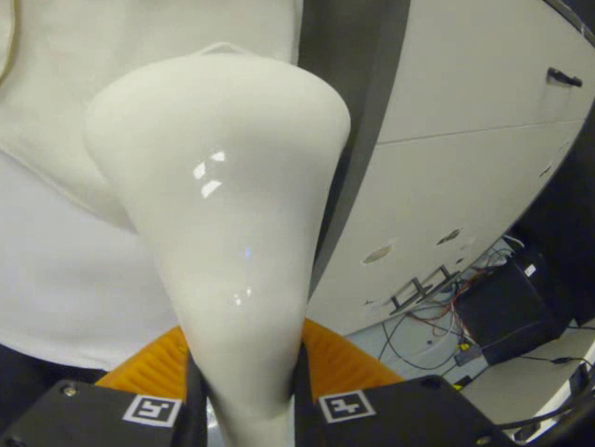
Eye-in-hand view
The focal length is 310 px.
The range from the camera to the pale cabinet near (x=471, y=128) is 0.206m.
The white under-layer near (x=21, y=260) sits 0.145m from the camera.
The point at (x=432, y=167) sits 0.232m from the camera.
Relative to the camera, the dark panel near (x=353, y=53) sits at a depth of 0.127m.
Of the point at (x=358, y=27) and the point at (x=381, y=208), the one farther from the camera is the point at (x=381, y=208).
